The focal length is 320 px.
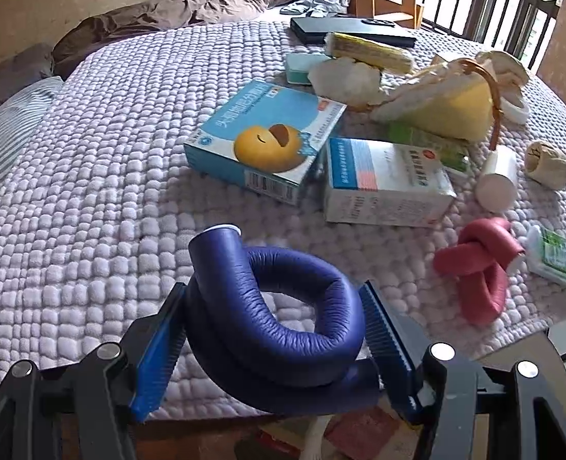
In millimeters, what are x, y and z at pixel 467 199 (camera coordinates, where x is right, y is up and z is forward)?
(128, 20, 191)

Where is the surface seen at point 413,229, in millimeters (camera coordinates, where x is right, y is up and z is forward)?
(77, 0, 176)

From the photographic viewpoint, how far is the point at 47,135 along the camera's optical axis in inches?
8.59

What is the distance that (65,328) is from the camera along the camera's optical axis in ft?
0.429

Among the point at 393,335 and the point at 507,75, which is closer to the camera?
the point at 393,335

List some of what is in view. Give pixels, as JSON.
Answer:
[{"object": "dark purple foam roller", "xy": [276, 321]}, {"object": "green-labelled packet", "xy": [563, 259]}]

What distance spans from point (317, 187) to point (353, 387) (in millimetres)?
128

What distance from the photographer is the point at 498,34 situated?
1233 mm

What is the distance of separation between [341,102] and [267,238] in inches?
4.76

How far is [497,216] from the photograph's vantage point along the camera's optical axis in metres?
0.184

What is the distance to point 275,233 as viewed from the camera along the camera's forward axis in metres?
0.171

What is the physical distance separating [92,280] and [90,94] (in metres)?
0.219

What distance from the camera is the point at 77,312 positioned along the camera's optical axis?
13.7 cm

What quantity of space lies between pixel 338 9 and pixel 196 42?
59.67 inches

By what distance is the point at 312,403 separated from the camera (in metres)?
0.083

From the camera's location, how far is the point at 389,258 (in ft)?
0.540

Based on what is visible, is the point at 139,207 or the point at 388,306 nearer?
the point at 388,306

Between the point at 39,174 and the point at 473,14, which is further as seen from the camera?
the point at 473,14
